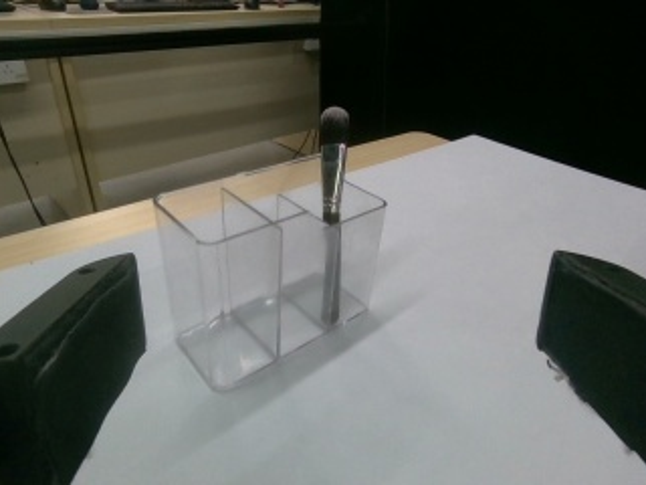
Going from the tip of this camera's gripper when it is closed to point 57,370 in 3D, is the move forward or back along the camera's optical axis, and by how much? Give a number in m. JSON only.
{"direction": "back", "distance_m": 0.054}

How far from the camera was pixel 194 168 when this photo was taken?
1.812 metres

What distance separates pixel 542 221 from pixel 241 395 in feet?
1.159

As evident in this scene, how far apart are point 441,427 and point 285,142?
202.0 cm

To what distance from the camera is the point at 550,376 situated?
0.911ft

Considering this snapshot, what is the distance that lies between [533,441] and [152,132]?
1.482 m

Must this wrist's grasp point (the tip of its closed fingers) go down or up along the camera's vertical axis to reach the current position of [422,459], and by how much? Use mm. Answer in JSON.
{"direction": "down", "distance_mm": 102}

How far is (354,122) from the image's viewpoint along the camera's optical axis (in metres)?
1.513

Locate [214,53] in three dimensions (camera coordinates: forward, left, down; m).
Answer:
(1.495, 0.376, -0.654)

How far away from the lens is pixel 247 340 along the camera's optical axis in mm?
241

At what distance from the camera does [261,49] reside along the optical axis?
63.51 inches

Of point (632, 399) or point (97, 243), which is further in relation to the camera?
point (97, 243)

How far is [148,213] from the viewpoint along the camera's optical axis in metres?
0.453

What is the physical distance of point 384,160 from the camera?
622 millimetres

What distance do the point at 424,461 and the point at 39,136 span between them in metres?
1.384

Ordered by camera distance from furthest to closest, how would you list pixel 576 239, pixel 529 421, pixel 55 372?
pixel 576 239, pixel 529 421, pixel 55 372

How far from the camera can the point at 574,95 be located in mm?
1008

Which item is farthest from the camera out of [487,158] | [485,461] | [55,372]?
[487,158]

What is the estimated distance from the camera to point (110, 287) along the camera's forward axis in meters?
0.076

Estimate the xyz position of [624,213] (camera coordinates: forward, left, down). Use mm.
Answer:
(477, -316, -31)

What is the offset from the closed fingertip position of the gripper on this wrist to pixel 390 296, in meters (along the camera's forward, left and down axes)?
(0.220, -0.047, 0.033)

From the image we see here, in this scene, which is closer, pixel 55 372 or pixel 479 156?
pixel 55 372

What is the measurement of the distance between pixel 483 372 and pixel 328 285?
0.111 metres

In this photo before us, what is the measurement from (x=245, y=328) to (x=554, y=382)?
19.0 cm

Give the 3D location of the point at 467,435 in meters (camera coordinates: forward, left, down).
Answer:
(0.238, -0.077, 0.103)

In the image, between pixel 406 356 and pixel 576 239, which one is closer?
pixel 406 356

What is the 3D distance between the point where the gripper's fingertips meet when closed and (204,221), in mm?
152
